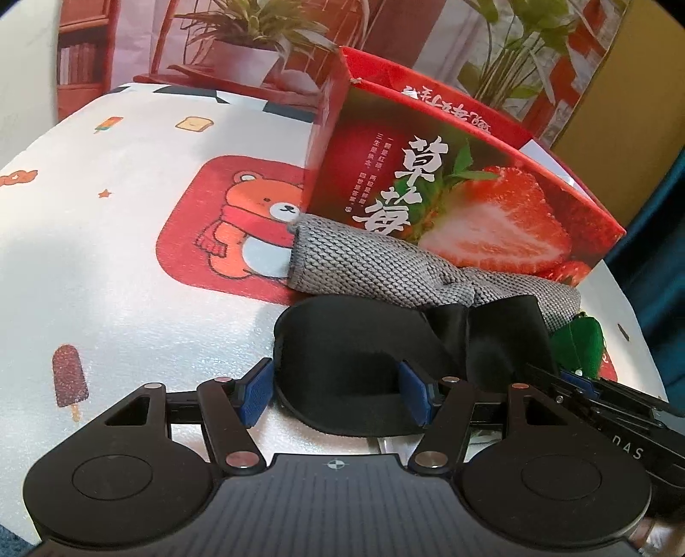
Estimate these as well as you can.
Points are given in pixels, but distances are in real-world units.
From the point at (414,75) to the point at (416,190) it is 8.9 in.
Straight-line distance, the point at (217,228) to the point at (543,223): 10.1 in.
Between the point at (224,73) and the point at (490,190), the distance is 22.8 in.
